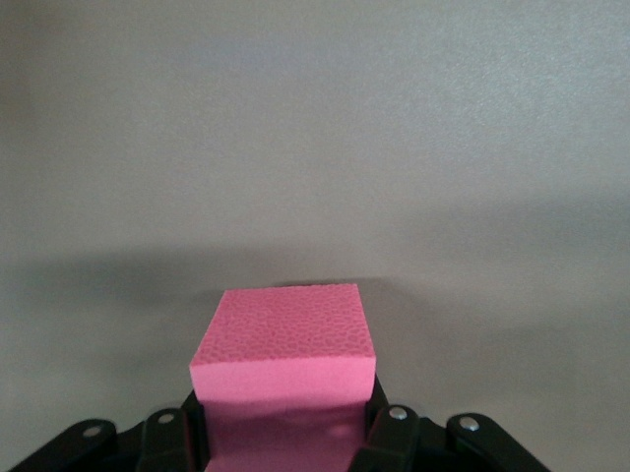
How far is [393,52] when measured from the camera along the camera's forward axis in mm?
169

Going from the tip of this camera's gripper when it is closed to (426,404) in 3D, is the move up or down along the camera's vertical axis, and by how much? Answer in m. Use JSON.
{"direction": "down", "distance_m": 0.029}

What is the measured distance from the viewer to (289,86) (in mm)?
174

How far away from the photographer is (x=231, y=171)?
184 mm

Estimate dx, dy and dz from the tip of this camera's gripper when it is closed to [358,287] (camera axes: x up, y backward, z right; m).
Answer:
(0.035, -0.026, 0.031)

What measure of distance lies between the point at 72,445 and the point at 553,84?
8.64 inches

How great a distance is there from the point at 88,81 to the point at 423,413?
238 millimetres

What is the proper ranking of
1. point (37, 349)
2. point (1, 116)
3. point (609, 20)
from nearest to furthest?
point (609, 20), point (1, 116), point (37, 349)

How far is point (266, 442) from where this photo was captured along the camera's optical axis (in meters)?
0.125

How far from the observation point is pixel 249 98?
177 mm

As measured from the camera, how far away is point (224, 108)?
17.8cm

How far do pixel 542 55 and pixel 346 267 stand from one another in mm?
129

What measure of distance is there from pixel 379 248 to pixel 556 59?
11.4 centimetres

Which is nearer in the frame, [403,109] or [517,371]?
[403,109]

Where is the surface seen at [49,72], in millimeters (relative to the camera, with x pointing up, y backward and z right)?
(79, -181, -129)

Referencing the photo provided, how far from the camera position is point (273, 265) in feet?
0.627

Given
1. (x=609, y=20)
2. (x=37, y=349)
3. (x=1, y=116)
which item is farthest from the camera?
(x=37, y=349)

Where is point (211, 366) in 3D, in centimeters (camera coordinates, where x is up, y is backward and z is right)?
(-3.9, -11.6, -3.2)

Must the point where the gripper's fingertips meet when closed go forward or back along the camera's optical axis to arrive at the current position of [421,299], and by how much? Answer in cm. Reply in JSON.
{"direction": "forward", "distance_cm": 2.5}

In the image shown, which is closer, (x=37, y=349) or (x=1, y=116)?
(x=1, y=116)

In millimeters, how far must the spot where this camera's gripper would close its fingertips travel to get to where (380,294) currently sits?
59

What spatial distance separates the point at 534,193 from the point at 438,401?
0.380ft

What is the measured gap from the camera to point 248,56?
6.82 inches

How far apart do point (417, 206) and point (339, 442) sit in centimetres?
10.8

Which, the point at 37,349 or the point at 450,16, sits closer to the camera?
the point at 450,16

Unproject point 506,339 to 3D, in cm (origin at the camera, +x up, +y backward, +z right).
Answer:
(-5.2, -19.1, 9.5)

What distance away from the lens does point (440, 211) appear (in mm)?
181
